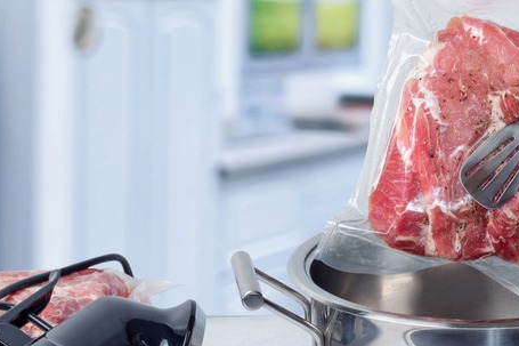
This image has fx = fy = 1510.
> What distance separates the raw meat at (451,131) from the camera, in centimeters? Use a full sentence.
From the lens, the raw meat at (451,131) is about 97.7 cm away.
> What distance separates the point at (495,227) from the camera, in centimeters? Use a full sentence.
From the lens, the point at (495,227) is about 99.6 cm away.
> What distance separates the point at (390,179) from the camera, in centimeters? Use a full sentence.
From the lens, the point at (390,179) is about 99.7 cm away.
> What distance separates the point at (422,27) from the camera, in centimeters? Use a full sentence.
From the lens, the point at (422,27) is about 100.0 cm away.
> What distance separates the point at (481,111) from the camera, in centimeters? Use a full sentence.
From the lens, the point at (481,111) is about 97.9 cm away.
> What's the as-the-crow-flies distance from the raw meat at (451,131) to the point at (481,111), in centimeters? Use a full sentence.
The raw meat at (451,131) and the point at (481,111) sit about 2.4 cm from each other.
